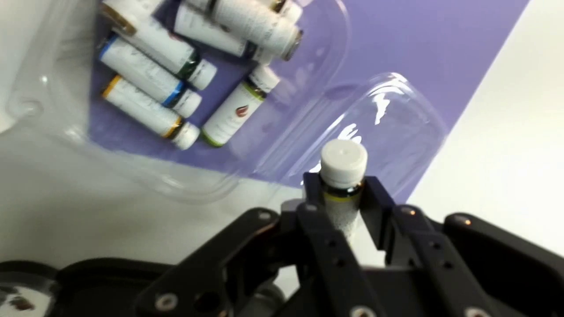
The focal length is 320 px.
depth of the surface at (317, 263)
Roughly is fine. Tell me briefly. Looks like 9 centimeters.
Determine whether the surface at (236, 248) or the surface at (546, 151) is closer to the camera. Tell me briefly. The surface at (236, 248), it seems.
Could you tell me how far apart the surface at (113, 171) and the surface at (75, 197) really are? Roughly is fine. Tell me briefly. About 5 centimeters.
